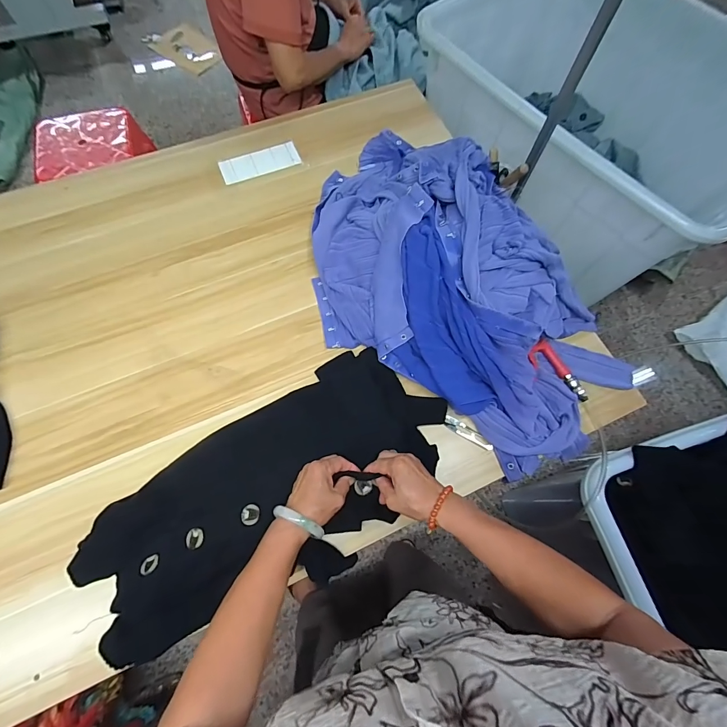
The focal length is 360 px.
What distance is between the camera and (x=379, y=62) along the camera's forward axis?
1.099 meters

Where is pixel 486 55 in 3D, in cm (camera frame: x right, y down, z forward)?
(44.9, -112.0, 131.5)

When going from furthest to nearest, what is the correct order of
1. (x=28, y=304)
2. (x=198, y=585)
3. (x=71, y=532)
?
(x=28, y=304), (x=71, y=532), (x=198, y=585)

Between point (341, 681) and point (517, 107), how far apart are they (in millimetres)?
1200

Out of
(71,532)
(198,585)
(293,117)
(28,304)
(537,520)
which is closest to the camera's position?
(198,585)

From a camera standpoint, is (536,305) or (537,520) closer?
(536,305)

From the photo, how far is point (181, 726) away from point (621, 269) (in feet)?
4.309

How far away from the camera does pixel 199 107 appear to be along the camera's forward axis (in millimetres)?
1880

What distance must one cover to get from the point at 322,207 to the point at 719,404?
67.95 inches

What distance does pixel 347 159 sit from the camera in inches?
34.36

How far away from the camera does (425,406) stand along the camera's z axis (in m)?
0.667

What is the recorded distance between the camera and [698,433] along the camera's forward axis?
0.767m

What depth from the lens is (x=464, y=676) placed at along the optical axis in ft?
0.882

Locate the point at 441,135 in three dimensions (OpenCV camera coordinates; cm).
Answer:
(19.1, -55.5, 88.0)

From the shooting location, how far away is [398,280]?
0.647 m

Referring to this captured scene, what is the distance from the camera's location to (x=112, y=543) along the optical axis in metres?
0.542

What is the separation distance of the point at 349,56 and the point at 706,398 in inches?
70.82

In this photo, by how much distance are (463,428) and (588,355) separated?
0.297 meters

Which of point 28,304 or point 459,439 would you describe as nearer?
point 459,439

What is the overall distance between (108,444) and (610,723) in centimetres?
74.0

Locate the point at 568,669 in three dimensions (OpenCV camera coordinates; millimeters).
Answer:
(147, 220, 259)

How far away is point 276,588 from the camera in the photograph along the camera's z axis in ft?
1.301
